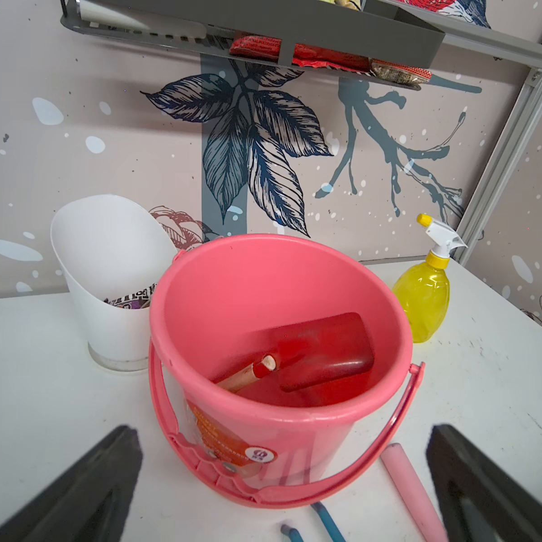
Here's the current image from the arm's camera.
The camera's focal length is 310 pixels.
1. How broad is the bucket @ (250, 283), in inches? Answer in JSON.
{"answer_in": 8.8}
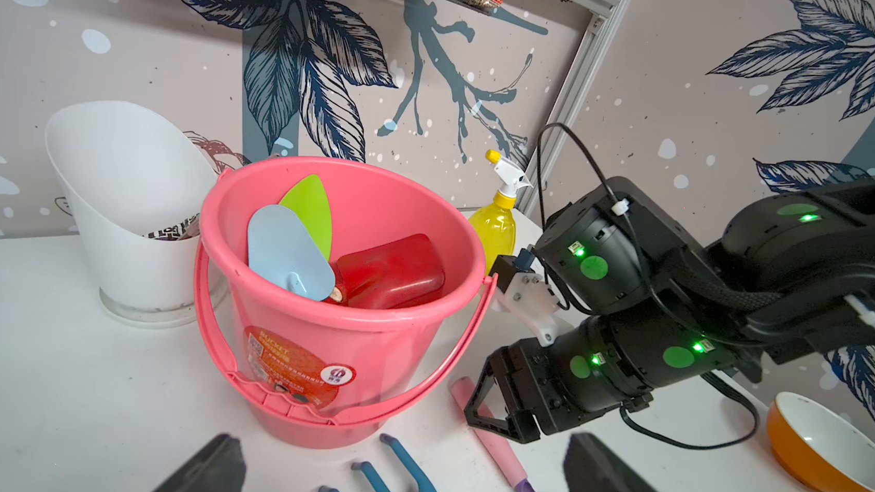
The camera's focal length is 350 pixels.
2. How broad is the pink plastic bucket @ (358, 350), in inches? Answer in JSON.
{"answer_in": 9.0}
